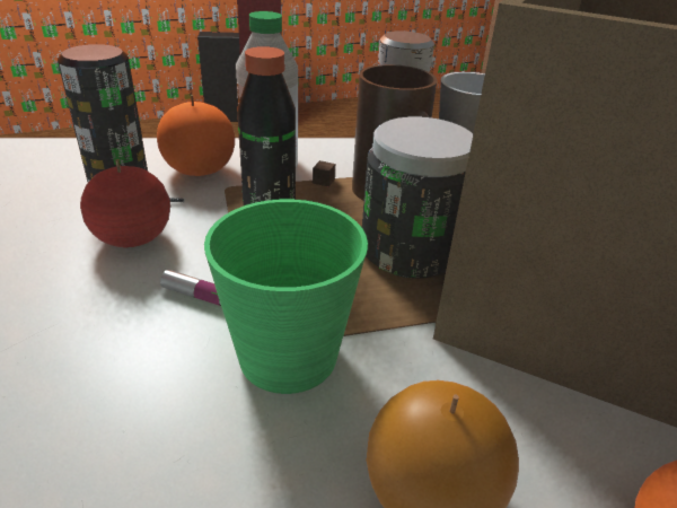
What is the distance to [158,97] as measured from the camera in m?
2.622

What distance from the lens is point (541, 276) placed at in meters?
0.323

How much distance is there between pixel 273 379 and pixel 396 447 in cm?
10.6

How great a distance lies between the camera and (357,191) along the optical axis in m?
0.541

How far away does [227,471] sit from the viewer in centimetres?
29.8

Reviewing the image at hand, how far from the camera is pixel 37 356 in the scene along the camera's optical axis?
359 millimetres

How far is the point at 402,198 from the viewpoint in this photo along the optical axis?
39.6 cm

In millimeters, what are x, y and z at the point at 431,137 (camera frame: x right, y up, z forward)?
(69, 87, 407)

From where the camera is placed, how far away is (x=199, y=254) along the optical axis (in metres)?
0.456

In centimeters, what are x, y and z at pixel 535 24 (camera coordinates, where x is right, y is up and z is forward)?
(9.3, 10.8, 25.7)

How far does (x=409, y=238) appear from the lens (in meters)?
0.412

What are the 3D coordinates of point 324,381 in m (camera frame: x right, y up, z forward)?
(-0.009, -0.081, 0.350)

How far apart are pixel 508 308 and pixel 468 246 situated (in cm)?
4.9

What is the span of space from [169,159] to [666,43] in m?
0.427

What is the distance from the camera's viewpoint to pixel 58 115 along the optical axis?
2.490 metres
